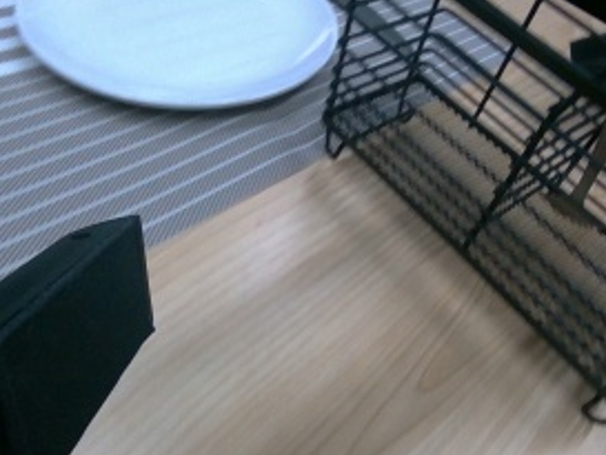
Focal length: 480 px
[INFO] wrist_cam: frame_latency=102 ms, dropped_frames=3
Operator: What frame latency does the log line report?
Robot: The log line reports a frame latency of 102 ms.
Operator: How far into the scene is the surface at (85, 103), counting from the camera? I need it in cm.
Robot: 28.3
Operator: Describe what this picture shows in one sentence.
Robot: A white plate sits on a striped grey and white cloth beside a black wire rack on a light wooden surface, with a dark gripper part at the left edge.
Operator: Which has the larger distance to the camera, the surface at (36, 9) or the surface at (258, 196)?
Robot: surface at (36, 9)
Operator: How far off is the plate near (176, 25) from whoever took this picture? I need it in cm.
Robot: 33.4
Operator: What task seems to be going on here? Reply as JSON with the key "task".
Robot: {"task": "possibly moving a plate to or from a wire rack"}
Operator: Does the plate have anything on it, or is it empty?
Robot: It looks empty, as far as is visible.
